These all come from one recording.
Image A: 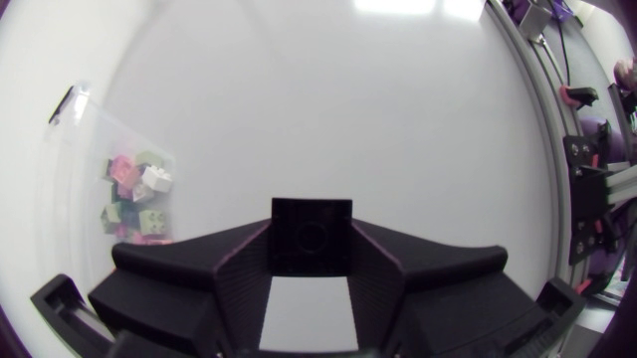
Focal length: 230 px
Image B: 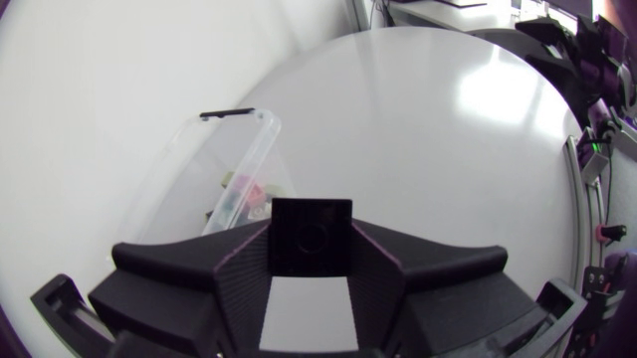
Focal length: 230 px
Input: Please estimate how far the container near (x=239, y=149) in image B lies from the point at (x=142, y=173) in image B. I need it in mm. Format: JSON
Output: {"answer_mm": 334}
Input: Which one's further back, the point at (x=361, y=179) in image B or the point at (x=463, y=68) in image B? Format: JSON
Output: {"answer": "point at (x=463, y=68) in image B"}
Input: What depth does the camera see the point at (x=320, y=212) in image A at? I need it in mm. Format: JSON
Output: {"answer_mm": 92}
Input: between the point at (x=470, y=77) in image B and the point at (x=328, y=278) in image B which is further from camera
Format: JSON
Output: {"answer": "point at (x=470, y=77) in image B"}
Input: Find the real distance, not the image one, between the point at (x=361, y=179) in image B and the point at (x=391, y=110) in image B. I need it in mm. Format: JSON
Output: {"answer_mm": 183}
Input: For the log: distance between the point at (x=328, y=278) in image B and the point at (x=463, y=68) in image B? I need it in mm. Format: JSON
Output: {"answer_mm": 609}
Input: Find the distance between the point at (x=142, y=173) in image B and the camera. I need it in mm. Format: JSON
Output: {"answer_mm": 457}
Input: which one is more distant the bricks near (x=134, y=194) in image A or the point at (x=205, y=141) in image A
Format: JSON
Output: {"answer": "point at (x=205, y=141) in image A"}
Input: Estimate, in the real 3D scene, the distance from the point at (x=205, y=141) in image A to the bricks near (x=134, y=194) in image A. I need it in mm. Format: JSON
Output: {"answer_mm": 116}
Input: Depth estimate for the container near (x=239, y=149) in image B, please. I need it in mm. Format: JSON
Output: {"answer_mm": 343}
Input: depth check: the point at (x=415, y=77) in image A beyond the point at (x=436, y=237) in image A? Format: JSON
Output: {"answer": true}
